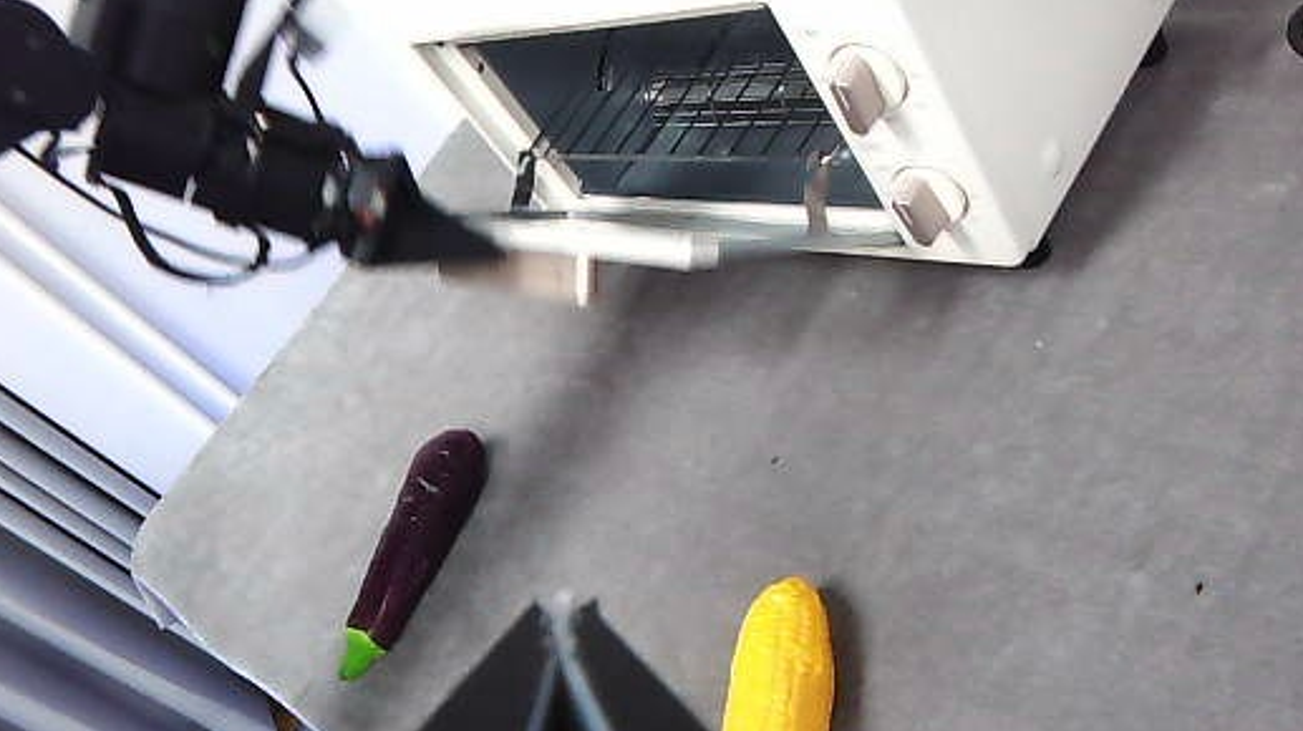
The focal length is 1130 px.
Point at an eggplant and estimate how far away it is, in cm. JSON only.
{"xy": [407, 543], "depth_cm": 68.3}
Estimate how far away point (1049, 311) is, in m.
0.561
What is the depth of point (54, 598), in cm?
159.6
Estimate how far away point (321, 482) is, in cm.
84.0
